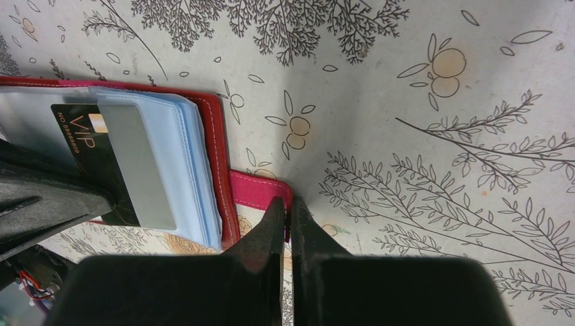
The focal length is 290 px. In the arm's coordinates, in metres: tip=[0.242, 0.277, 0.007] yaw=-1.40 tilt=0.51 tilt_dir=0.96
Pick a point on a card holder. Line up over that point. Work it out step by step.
Card holder: pixel (248, 190)
Where the gripper would land: (291, 198)
Offset right in the picture ≈ -0.024 m
Offset up in the picture ≈ 0.000 m
Picture right, in the arm's axes = (cos(yaw), sin(yaw)) = (cos(-1.40), sin(-1.40)) = (0.170, -0.985)
Picture up, in the arm's axes = (-sin(yaw), cos(yaw)) = (0.985, 0.170)
Move = offset right × picture right + offset up × picture up = -0.024 × (0.170, -0.985) + 0.000 × (0.985, 0.170) = (-0.004, 0.024) m
Goal = tip + move = (0.242, 0.277) + (-0.004, 0.024) = (0.238, 0.301) m
Length of the move = √((-0.004)² + 0.024²) = 0.024 m
Lined up before moving (within 0.02 m)? 0.024 ≥ 0.02, so no
